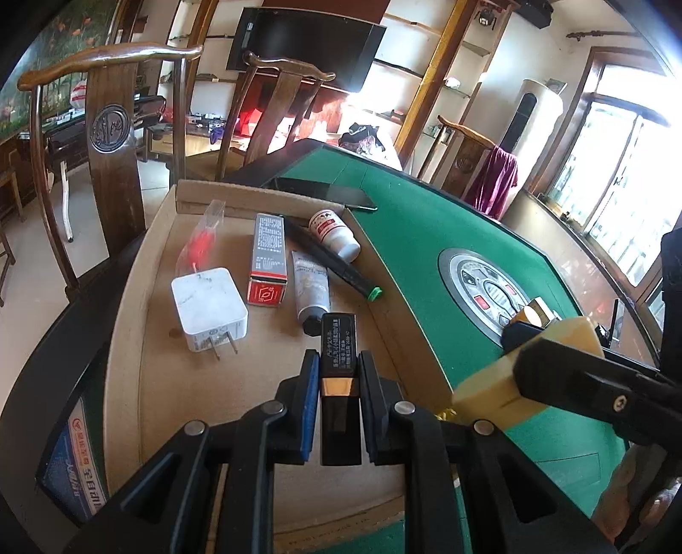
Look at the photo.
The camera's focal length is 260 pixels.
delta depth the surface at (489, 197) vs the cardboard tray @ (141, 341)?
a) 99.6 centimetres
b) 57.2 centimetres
a
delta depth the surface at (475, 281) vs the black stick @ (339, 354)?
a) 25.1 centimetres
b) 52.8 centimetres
a
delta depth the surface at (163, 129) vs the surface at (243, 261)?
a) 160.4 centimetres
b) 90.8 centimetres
b
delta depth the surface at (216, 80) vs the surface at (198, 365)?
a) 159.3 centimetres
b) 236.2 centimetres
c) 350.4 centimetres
a
